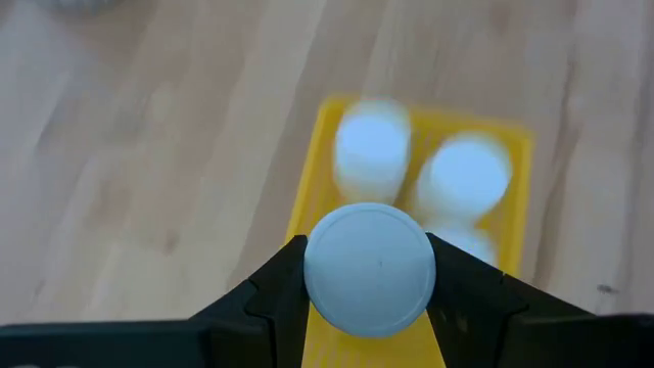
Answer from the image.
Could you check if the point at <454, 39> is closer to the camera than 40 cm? yes
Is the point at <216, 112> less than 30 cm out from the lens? yes
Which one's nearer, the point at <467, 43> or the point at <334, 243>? the point at <334, 243>
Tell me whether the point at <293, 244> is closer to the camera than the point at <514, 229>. yes
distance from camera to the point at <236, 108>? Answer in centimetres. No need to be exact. 25 cm
